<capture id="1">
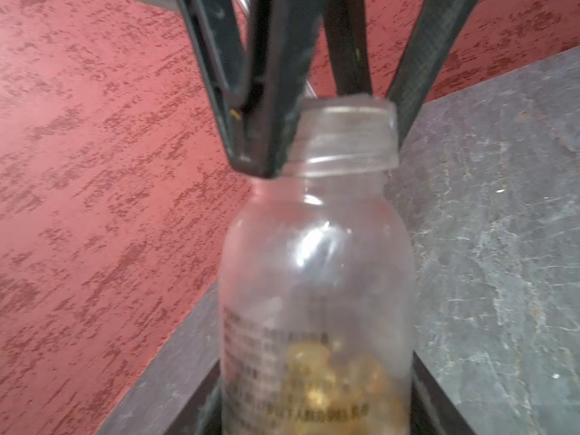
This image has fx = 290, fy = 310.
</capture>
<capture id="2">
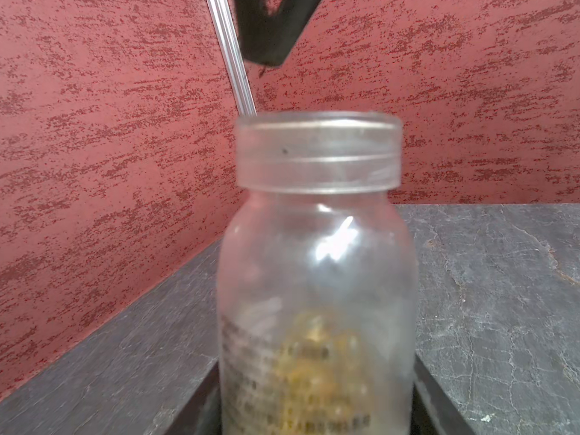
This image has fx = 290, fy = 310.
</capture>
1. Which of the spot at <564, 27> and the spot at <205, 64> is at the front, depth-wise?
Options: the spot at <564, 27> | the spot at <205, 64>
the spot at <564, 27>
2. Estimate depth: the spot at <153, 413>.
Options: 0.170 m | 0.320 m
0.320 m
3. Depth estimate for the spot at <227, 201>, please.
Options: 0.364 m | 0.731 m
0.731 m
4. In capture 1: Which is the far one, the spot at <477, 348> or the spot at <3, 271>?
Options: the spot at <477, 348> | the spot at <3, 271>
the spot at <3, 271>
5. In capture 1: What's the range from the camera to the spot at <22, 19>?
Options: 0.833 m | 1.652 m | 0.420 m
0.420 m
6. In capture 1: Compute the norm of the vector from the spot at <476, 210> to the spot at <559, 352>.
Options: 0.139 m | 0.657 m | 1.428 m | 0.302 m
0.139 m
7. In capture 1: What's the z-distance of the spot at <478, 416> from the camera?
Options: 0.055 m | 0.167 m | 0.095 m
0.167 m
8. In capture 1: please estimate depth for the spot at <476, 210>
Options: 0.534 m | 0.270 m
0.270 m
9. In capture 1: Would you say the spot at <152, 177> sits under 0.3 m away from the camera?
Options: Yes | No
No
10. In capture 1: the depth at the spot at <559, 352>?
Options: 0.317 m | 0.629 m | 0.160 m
0.160 m
